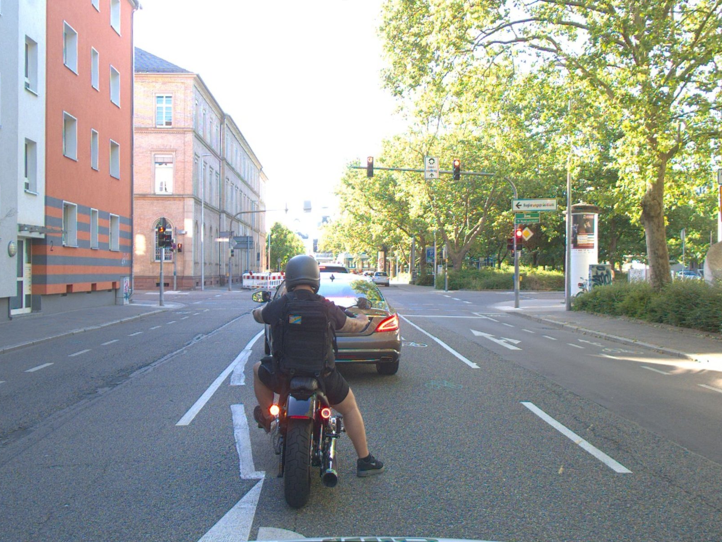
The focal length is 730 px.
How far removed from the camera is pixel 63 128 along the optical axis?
22.9 metres

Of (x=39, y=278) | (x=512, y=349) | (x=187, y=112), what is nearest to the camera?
(x=512, y=349)

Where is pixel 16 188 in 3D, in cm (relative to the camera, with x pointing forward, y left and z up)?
(1939, 928, 213)

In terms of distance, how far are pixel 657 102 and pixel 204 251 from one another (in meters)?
35.3

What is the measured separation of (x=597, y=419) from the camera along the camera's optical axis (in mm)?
7698

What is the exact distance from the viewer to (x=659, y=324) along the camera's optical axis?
64.0ft

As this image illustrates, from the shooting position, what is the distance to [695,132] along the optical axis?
21.4m

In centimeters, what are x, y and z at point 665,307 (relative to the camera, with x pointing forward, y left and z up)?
(1957, -807, -92)

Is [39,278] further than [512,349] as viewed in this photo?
Yes

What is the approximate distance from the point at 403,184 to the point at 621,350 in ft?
149

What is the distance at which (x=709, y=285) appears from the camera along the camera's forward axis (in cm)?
1728

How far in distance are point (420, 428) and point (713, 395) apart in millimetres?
4552

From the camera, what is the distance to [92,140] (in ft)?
84.9

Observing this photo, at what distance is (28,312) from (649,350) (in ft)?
55.3

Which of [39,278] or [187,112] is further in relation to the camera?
[187,112]

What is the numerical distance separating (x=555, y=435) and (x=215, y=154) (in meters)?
52.6

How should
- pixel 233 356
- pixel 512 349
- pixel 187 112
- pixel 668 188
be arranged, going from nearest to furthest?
pixel 233 356 < pixel 512 349 < pixel 668 188 < pixel 187 112

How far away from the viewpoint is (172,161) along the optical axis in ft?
157

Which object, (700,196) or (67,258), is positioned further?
(67,258)

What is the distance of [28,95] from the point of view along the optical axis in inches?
798

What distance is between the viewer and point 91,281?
25.6 metres

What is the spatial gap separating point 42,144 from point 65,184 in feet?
6.70

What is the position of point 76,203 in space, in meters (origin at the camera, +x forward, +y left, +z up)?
(24.04, 9.51, 2.16)
